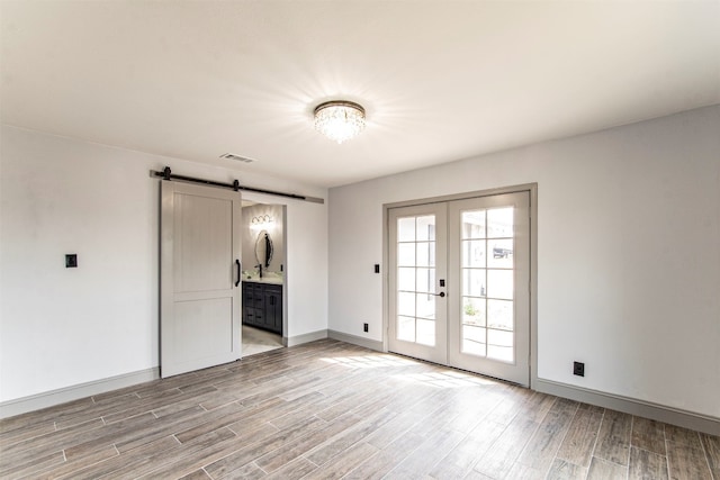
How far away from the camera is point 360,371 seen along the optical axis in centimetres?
389

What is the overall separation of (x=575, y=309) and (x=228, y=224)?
4.01 metres

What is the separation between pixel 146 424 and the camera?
2676 millimetres

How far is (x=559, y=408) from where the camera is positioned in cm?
293

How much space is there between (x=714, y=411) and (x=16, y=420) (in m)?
5.54

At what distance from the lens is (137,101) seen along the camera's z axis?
2.43m

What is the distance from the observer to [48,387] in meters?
2.98

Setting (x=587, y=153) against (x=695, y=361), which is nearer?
(x=695, y=361)

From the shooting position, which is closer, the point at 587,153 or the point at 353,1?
the point at 353,1

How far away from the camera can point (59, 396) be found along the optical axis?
119 inches

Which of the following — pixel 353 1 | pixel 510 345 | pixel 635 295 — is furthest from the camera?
pixel 510 345

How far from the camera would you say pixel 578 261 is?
309 cm

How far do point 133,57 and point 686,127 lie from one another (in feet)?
13.0

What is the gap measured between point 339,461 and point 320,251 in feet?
11.4

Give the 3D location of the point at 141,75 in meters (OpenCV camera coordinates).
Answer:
(-1.39, -1.04, 2.08)

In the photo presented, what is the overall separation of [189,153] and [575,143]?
3.99m

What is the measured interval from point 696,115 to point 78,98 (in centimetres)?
468

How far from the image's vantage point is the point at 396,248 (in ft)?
15.1

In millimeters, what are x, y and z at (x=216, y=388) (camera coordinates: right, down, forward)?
(-1491, 1543, 3400)

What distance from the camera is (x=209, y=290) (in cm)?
407

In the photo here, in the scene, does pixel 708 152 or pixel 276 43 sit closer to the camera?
pixel 276 43

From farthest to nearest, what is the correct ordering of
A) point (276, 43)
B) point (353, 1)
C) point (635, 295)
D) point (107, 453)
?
point (635, 295)
point (107, 453)
point (276, 43)
point (353, 1)

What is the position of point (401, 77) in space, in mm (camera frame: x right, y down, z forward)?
(264, -1049, 2104)
